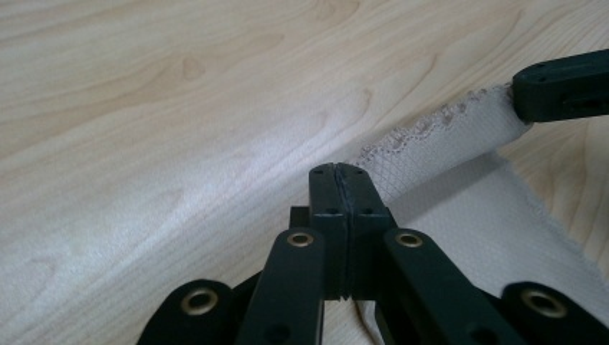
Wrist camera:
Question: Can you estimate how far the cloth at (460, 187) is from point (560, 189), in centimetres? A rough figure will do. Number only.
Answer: 7

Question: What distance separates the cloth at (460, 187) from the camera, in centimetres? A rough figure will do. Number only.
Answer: 16

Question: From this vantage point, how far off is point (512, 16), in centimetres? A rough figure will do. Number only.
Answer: 24

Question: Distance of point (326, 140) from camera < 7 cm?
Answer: Nope

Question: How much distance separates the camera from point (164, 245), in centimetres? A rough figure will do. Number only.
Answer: 12

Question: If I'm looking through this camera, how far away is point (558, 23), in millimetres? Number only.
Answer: 252

